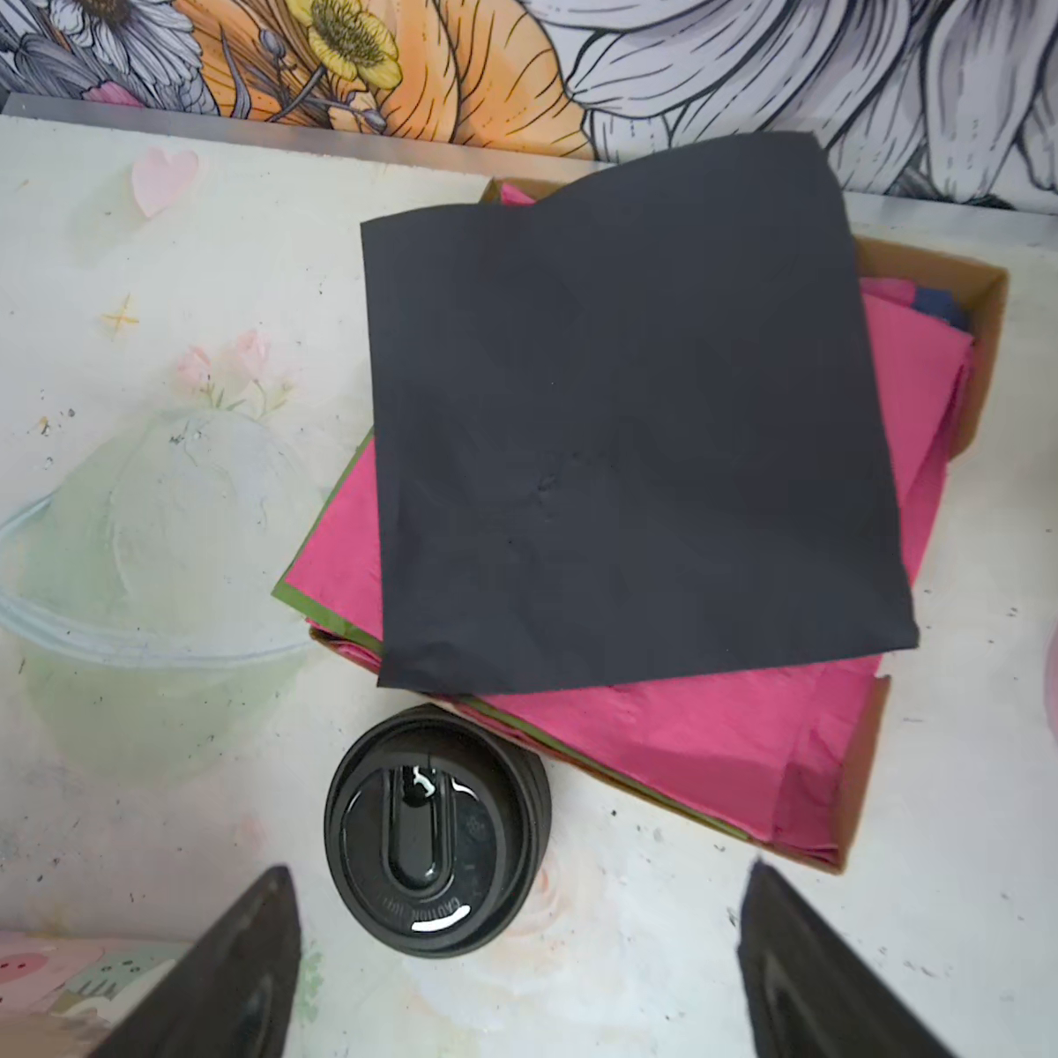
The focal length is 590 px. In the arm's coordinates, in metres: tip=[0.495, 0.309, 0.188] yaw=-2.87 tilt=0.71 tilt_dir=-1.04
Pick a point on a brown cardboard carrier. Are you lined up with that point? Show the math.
Brown cardboard carrier: pixel (978, 284)
Going straight down, the gripper lands at: (595, 786)
Offset right in the picture ≈ 0.142 m
Offset up in the picture ≈ 0.168 m
Picture right, in the arm's axes = (cos(yaw), sin(yaw)) = (cos(-2.87), sin(-2.87)) = (-0.963, -0.268)
Picture up, in the arm's axes = (-sin(yaw), cos(yaw)) = (0.268, -0.963)
Move = offset right × picture right + offset up × picture up = 0.142 × (-0.963, -0.268) + 0.168 × (0.268, -0.963) = (-0.092, -0.200) m
New position = tip + move = (0.495, 0.309) + (-0.092, -0.200) = (0.403, 0.109) m
Length of the move = √((-0.092)² + (-0.200)²) = 0.220 m
Lined up (within 0.02 m)? 0.220 ≥ 0.02, so no
